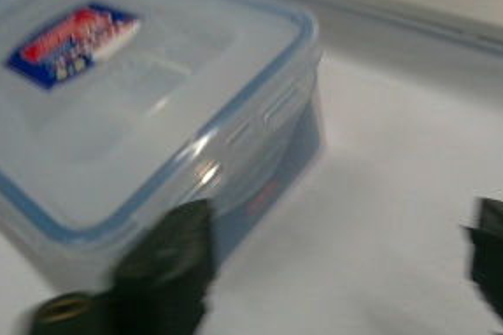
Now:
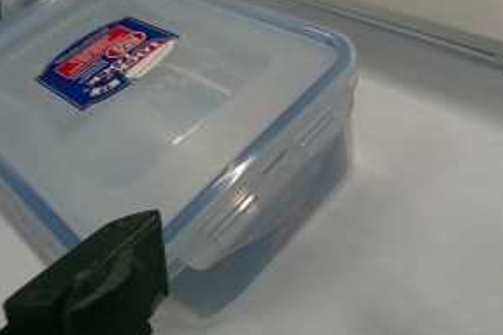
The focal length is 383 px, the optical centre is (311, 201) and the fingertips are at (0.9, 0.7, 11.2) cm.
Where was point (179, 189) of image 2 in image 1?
[143, 164]
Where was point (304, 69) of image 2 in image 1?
[267, 43]
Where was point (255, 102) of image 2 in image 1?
[218, 78]
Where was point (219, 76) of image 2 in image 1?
[184, 53]
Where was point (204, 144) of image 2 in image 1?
[167, 120]
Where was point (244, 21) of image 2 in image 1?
[209, 1]
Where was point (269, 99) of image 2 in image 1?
[232, 73]
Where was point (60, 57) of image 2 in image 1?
[27, 42]
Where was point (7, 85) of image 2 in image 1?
out of view
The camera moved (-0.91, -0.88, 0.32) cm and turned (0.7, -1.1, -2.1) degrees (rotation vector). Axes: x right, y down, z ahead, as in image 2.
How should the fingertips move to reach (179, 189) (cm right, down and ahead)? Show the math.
In image 1: (143, 164)
Lens distortion: small
Corrected for the turn = (143, 164) rotated by (-0.7, 1.1, 2.1) degrees = (153, 163)
Shift in x = 153 − 179 = -26 px
Pixels from centre = 153 − 311 = -158 px
Depth = (focal length × move right − pixels from centre × move ahead) / shift = (383 × (-0.91) − (-158) × 0.32) / (-26) = (-348.53 − (-50.56)) / (-26) = -297.97 / (-26) = 11.5 cm
Right of the camera = (x − centre x) × depth / focal length = (179 − 311) × 11.5 / 383 = -4.0 cm
Down from the camera = (y − centre y) × depth / focal length = (189 − 201) × 11.5 / 383 = -0.4 cm
From the fingertips = (right, down, depth) − fingertips = (-4.0, -0.4, 11.5) − (0.9, 0.7, 11.2) = (-4.9, -1.1, 0.3) cm
Between the fingers? maybe
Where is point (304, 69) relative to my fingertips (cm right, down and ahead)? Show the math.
In image 1: (267, 43)
Lens distortion: small
Corrected for the turn = (267, 43) rotated by (-0.7, 1.1, 2.1) degrees = (280, 47)
Shift in x = 280 − 304 = -24 px
Pixels from centre = 280 − 311 = -31 px
Depth = (focal length × move right − pixels from centre × move ahead) / shift = (383 × (-0.91) − (-31) × 0.32) / (-24) = (-348.53 − (-9.92)) / (-24) = -338.61 / (-24) = 14.1 cm
Right of the camera = (x − centre x) × depth / focal length = (304 − 311) × 14.1 / 383 = -0.3 cm
Down from the camera = (y − centre y) × depth / focal length = (69 − 201) × 14.1 / 383 = -4.9 cm
From the fingertips = (right, down, depth) − fingertips = (-0.3, -4.9, 14.1) − (0.9, 0.7, 11.2) = (-1.2, -5.6, 2.9) cm
Between the fingers? no
